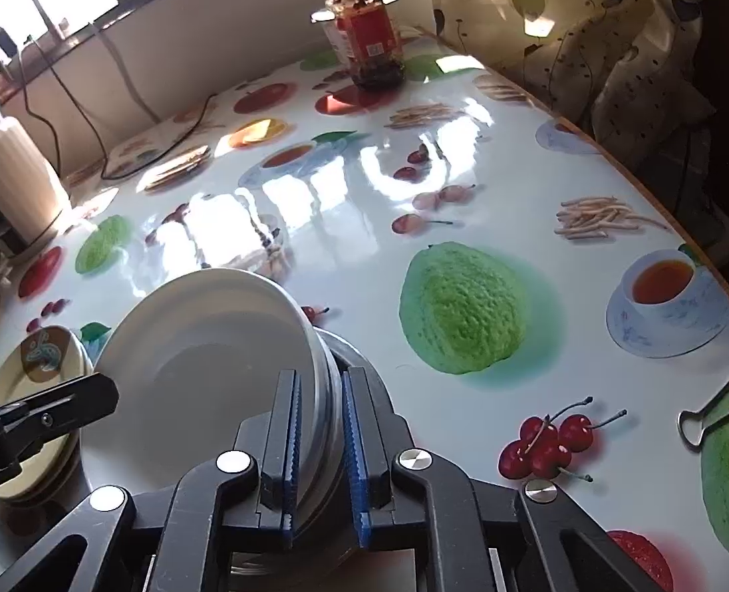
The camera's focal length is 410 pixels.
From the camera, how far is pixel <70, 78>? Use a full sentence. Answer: In this image, the depth of pixel <70, 78> is roughly 49.9 centimeters.
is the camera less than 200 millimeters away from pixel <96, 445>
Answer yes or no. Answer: yes
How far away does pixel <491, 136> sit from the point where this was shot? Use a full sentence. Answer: In camera coordinates, pixel <491, 136> has a depth of 31.4 centimeters.
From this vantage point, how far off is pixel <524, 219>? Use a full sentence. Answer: The distance from the camera to pixel <524, 219> is 25.2 centimeters.
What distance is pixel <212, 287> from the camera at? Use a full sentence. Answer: In this image, the depth of pixel <212, 287> is roughly 15.2 centimeters.
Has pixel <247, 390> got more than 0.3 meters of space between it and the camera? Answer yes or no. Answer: no
